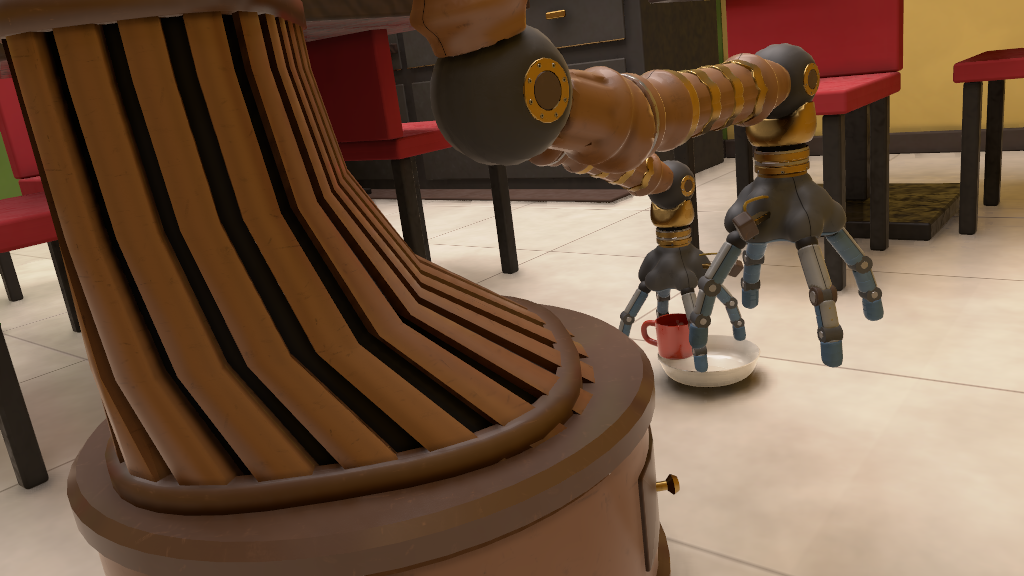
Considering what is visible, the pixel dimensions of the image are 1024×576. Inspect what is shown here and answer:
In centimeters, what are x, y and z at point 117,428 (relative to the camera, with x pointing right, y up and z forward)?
(-32.4, -11.5, 65.0)

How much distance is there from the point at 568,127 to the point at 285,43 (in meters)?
0.272

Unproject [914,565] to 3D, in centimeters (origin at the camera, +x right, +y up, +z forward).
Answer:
(44.9, -31.0, 88.2)

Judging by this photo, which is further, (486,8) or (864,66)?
(864,66)

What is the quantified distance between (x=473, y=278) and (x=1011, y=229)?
1.465 meters

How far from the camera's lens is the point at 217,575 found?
0.580m

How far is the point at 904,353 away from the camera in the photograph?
1.431m

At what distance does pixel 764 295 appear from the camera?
184.0cm

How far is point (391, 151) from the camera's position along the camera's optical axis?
6.256 ft

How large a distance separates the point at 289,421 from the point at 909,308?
4.664 ft

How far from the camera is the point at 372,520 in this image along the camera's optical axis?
586 mm

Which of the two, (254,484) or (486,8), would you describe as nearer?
(486,8)

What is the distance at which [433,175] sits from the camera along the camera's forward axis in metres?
4.060

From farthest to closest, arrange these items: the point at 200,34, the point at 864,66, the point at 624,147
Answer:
the point at 864,66
the point at 624,147
the point at 200,34

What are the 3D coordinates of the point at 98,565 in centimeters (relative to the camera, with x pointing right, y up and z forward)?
(-56.9, -38.2, 108.9)

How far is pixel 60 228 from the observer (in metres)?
0.629

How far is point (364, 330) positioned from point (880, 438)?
839 mm

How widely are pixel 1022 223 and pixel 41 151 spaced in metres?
2.337

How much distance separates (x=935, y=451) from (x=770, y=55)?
0.625 metres

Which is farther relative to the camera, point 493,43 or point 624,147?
point 624,147

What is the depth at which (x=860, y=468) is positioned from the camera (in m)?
1.085

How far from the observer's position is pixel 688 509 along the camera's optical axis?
1.042 metres

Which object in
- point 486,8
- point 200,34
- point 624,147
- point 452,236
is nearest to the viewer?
point 486,8
